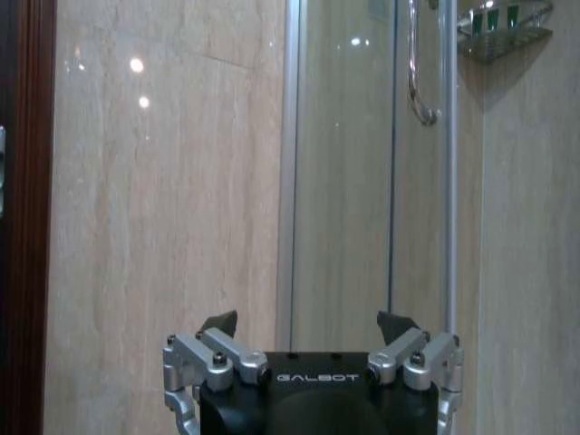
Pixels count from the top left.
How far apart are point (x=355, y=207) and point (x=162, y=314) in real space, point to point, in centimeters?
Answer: 47.8 centimeters.
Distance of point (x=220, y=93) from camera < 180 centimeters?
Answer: Yes.
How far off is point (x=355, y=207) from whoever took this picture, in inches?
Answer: 21.8 inches.
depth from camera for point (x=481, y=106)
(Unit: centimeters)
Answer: 116.8 centimeters.
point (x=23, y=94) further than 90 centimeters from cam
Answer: No.
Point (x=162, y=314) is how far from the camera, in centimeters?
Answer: 68.5 centimeters.
